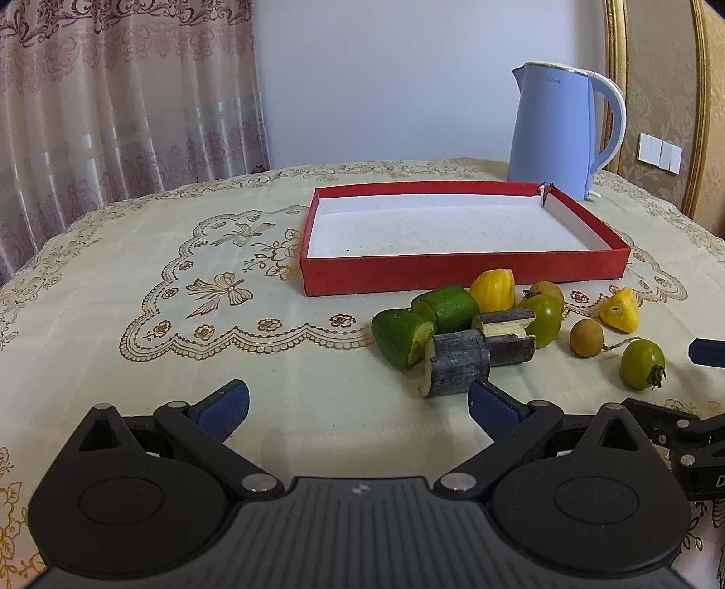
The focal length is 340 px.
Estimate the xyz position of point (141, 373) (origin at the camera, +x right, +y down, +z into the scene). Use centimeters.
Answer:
(-15.8, 5.2, 20.4)

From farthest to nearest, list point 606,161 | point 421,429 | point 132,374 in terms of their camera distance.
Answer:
point 606,161 → point 132,374 → point 421,429

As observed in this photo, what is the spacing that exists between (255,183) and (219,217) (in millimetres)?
152

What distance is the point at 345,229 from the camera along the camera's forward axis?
1.221ft

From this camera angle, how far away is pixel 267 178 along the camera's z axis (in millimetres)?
575

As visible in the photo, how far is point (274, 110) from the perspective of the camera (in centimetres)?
117.1

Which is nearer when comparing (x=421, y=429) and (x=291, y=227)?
(x=421, y=429)

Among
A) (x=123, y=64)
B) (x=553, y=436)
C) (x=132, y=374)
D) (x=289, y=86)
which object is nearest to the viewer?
(x=553, y=436)

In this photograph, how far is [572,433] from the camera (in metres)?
0.080

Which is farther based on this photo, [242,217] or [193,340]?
[242,217]

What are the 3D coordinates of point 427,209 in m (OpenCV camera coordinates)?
(0.086, -0.117, 0.412)

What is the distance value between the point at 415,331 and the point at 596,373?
0.443 ft

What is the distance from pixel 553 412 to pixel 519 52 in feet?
3.840

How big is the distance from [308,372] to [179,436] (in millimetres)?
134

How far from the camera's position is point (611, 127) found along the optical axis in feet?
2.249

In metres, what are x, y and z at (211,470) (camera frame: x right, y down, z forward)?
(-0.033, 0.037, 0.063)

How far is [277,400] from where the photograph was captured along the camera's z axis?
18.9 cm

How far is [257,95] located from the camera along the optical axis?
1134mm

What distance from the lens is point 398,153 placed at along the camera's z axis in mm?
1151

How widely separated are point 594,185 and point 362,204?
1.729 feet

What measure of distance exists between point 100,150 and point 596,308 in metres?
1.081

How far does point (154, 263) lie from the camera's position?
1.115 ft

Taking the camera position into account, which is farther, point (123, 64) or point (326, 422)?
point (123, 64)
